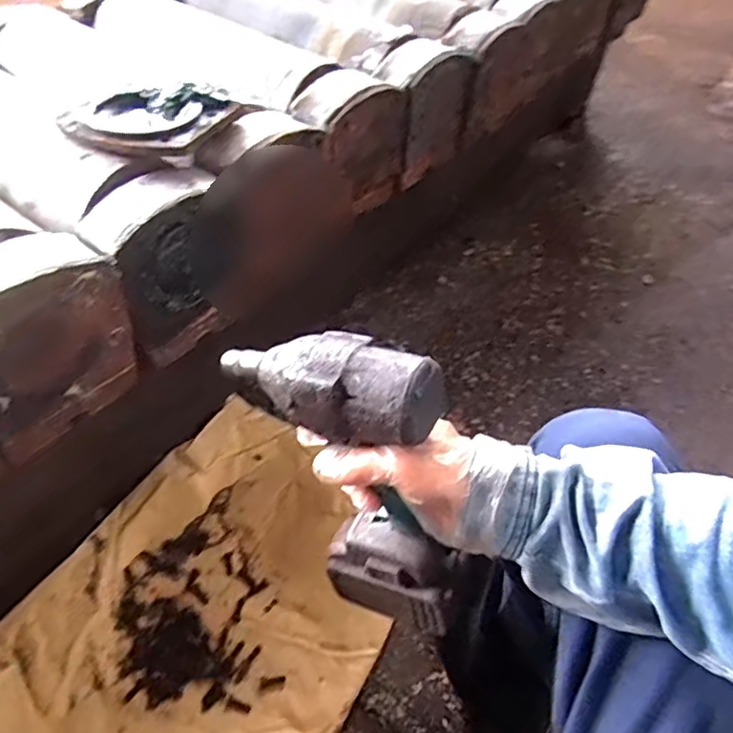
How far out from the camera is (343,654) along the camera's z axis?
0.763 m

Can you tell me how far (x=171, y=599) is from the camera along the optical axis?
2.611 feet

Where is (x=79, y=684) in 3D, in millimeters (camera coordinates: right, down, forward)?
(-347, 385, 718)

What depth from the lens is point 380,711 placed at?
0.739 m

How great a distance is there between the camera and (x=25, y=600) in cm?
77.1

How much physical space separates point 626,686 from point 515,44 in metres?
0.972

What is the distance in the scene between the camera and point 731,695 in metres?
0.393

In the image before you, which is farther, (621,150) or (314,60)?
(621,150)

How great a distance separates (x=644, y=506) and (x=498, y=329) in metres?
0.897

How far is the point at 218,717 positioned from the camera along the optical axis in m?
0.714

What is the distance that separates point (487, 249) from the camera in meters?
1.381

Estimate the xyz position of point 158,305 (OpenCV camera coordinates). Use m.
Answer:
(-0.220, -0.064, 0.628)

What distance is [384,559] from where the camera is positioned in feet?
1.477

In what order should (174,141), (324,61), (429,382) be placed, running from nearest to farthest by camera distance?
(429,382) < (174,141) < (324,61)

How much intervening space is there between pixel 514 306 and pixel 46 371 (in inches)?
38.34

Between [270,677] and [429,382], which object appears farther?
[270,677]

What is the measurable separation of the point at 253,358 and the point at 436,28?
83.9cm

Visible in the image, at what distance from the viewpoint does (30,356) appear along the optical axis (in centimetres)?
51.7

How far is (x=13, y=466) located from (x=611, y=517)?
1.730ft

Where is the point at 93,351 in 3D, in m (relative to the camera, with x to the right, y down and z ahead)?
(-0.264, -0.014, 0.573)

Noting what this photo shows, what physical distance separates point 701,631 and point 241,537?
634 mm

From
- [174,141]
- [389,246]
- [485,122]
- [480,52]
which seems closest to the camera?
[174,141]

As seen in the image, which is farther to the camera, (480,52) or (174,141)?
(480,52)
